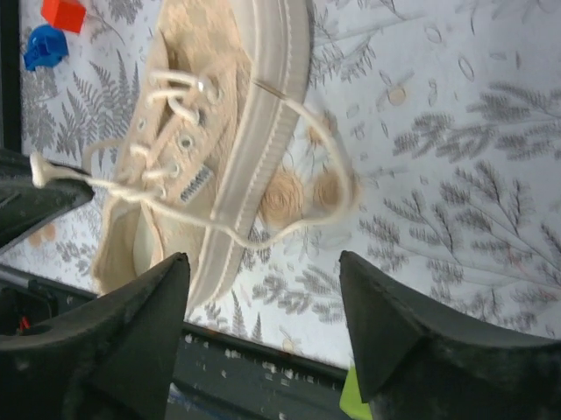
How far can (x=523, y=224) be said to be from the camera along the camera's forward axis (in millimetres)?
185

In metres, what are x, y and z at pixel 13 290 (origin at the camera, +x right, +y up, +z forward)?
(-0.348, -0.105, 0.475)

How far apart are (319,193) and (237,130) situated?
6.5 cm

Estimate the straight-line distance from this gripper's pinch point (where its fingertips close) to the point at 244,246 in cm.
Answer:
11.5

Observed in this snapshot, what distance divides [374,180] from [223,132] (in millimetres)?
91

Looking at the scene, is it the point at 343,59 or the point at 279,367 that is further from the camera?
the point at 279,367

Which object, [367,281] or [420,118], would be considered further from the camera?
[420,118]

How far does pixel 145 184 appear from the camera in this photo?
0.710ft

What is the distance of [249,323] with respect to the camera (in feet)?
0.934

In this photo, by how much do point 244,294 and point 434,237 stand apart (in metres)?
0.142

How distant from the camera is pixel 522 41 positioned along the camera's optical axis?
0.579 ft

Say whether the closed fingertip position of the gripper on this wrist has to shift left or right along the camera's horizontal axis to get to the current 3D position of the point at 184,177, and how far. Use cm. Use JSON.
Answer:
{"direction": "left", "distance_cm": 4.8}

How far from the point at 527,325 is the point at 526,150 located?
86 mm

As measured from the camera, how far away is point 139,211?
0.804 feet

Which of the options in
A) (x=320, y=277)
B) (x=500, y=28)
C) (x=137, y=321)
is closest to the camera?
(x=137, y=321)

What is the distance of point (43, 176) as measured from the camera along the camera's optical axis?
0.638 feet

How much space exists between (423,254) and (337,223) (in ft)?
0.173

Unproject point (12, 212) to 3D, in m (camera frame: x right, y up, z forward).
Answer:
(-0.152, -0.001, 0.208)

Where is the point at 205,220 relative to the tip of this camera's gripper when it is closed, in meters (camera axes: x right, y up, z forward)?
(-0.037, 0.014, 0.072)

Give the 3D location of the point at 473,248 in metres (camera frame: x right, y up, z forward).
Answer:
(0.099, -0.020, 0.198)

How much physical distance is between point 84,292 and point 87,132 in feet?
0.575

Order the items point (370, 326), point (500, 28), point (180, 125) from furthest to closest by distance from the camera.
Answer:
point (180, 125)
point (500, 28)
point (370, 326)

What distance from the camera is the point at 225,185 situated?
0.223 metres

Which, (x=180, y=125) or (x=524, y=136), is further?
(x=180, y=125)

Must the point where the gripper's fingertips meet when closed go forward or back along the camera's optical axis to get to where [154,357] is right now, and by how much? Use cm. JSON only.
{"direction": "back", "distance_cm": 4.0}

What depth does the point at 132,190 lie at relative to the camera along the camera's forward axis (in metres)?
0.216

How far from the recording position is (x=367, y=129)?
0.719ft
